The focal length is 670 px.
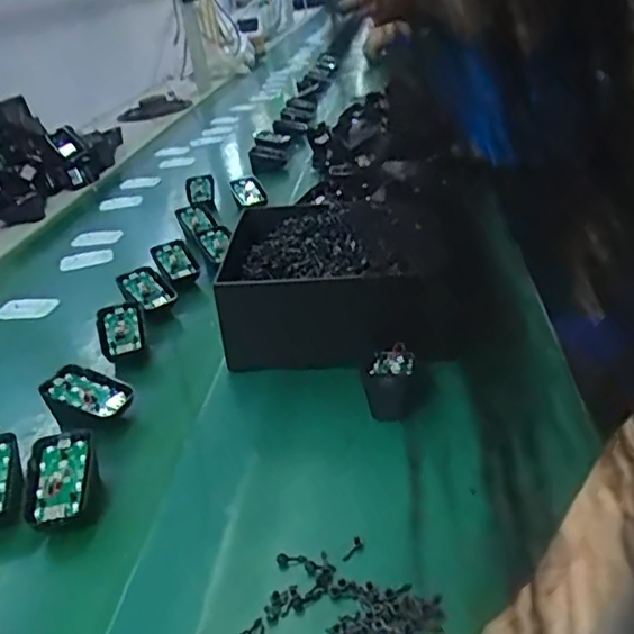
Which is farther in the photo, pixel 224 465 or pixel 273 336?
pixel 273 336

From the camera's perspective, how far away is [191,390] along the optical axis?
0.590 meters

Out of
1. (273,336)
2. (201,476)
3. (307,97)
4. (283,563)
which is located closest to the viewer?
(283,563)

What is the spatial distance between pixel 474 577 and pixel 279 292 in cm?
27.0

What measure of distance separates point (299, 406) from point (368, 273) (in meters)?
0.126

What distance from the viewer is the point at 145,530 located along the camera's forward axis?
44.2cm

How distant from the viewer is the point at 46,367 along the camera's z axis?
65.9 centimetres

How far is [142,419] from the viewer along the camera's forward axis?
55.4 cm

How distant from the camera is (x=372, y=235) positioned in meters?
0.612

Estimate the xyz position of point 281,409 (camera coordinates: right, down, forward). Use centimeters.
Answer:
(-2.9, 7.6, 55.2)

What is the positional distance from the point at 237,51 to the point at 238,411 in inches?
87.86

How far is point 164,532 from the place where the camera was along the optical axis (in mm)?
441

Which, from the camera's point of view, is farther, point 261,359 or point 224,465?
point 261,359

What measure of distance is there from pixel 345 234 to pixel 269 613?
0.354m

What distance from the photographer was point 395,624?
1.158 ft

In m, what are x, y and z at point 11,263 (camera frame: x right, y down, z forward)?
(-0.421, -0.074, 0.929)

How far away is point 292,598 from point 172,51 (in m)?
2.056

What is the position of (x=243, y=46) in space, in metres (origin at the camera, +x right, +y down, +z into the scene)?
(-0.277, -1.017, 2.532)

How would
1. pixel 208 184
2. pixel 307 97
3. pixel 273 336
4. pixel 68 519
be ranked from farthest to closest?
pixel 307 97 → pixel 208 184 → pixel 273 336 → pixel 68 519

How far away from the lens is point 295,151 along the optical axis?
1.226 m

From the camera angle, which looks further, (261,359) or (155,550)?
(261,359)

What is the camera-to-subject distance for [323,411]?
53.5cm

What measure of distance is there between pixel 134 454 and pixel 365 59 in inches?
74.14
